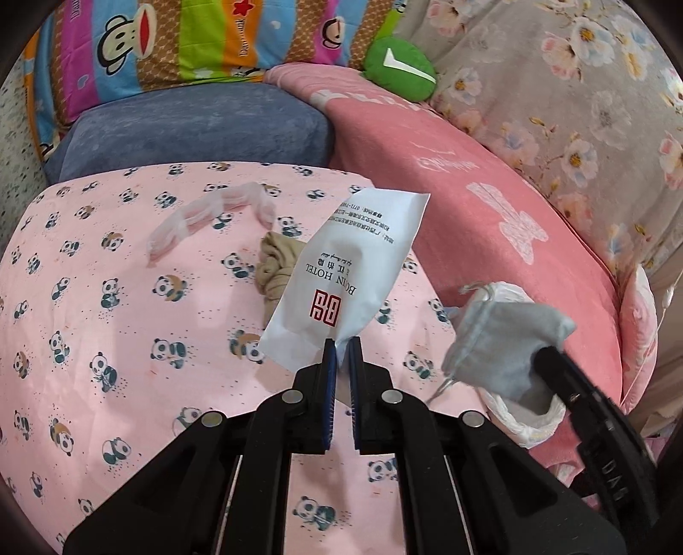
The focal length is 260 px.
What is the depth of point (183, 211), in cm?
24.3
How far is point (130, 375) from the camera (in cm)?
16.1
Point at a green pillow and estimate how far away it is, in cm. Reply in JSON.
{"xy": [395, 64], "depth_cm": 85.8}
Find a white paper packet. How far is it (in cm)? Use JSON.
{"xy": [347, 268], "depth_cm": 11.9}
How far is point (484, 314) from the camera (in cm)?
16.8
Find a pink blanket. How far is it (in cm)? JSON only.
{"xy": [487, 226], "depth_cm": 43.0}
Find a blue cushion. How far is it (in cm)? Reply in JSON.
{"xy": [250, 122], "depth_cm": 52.3}
